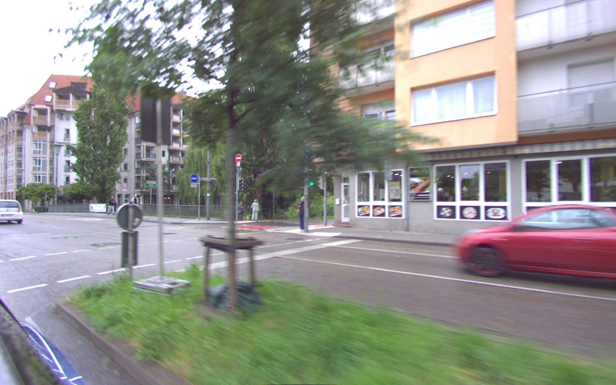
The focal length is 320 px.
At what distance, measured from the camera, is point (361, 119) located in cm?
266

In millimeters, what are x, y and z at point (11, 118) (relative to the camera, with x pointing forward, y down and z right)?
(60244, -13294, -54946)

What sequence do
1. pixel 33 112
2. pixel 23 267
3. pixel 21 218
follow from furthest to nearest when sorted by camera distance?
pixel 33 112, pixel 21 218, pixel 23 267

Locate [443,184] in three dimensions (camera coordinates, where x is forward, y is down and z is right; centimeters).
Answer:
(311, -6, 136)

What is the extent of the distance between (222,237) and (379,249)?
728 centimetres

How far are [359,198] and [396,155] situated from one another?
46.1ft

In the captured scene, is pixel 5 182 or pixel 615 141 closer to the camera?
pixel 615 141

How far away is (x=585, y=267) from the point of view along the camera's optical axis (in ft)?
17.7

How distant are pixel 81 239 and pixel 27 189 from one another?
5130 centimetres

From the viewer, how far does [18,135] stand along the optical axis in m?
60.4

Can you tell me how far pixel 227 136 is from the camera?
3.51 metres

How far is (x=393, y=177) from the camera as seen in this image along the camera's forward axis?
24.5 meters

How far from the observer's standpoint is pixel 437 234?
1420 centimetres

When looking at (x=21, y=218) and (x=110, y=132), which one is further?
(x=110, y=132)

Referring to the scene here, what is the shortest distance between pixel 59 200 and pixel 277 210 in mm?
44789

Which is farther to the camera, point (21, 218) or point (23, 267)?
point (21, 218)

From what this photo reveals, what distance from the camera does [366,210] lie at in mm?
16247

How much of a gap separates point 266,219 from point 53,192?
43.1 metres

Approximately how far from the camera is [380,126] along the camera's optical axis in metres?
2.30

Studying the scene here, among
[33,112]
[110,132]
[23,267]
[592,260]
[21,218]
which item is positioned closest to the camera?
[592,260]

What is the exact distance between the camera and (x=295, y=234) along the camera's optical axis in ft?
52.8

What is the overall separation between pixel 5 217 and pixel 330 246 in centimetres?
1966

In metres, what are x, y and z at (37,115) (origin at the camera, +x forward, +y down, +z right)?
(56.48, -13.06, -46.87)
